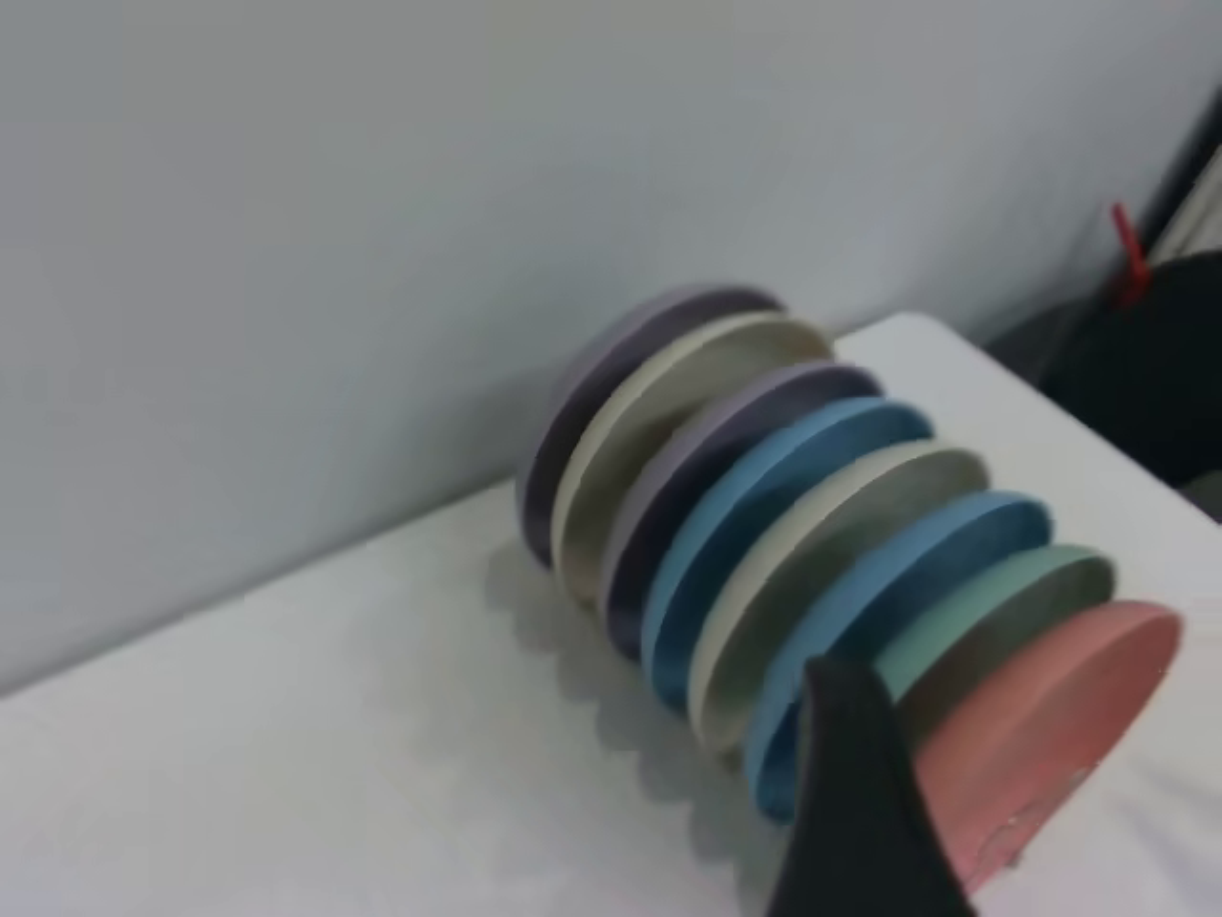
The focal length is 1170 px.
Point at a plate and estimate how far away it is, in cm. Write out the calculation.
Pixel: (783, 396)
Edge pixels: (600, 607), (824, 361)
Span in pixels = √((824 - 600)² + (607 - 361)²) = 333 px
True span ≈ 16.3 cm
Distance from the camera = focal length · true span / span in pixels = 1170 · 16.3 / 333 = 57.3 cm
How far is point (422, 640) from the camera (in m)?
0.644
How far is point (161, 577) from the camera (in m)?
0.603
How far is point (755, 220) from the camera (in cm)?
73.3
